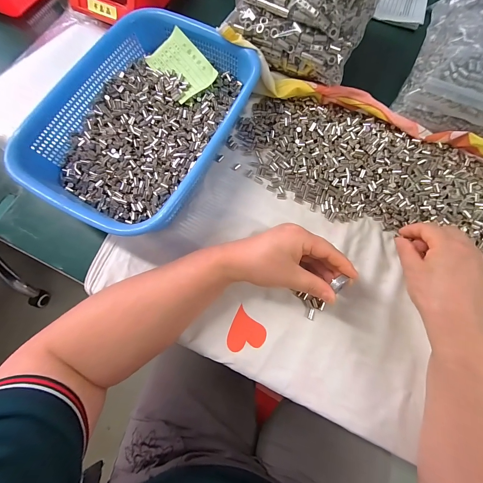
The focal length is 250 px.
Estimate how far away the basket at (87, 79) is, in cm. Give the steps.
Endpoints: (194, 19), (72, 216)
True size ≈ 29.8 cm
Size in the image = √((194 − 72)² + (216 − 19)²) = 232 px
Depth = focal length × true size ÷ size in the image = 250 × 29.8 ÷ 232 = 32.1 cm
